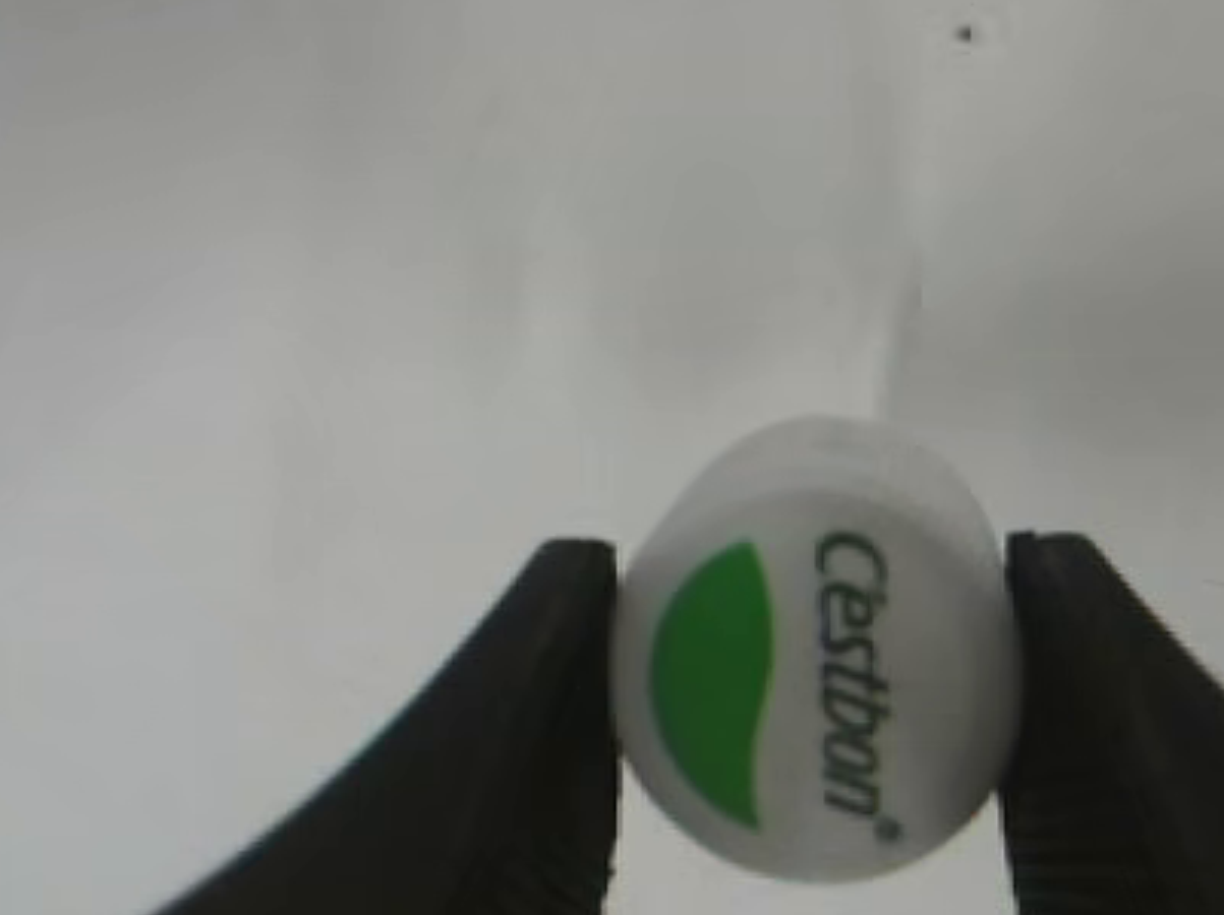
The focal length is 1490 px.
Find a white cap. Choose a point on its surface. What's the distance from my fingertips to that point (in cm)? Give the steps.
Where the fingertips would meet: at (816, 654), depth: about 12.1 cm
White cap: at (822, 696), depth: about 10.0 cm
Ahead = object depth - fingertip depth = 10.0 - 12.1 = -2.1 cm
Right of the fingertips: about 0.1 cm
Down from the fingertips: about -0.2 cm
Total distance = sqrt(ahead^2 + right^2 + down^2) = sqrt((-2.1)^2 + 0.1^2 + (-0.2)^2) = 2.1 cm
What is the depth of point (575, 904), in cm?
10.1
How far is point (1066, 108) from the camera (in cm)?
13.8
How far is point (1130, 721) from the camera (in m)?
0.089
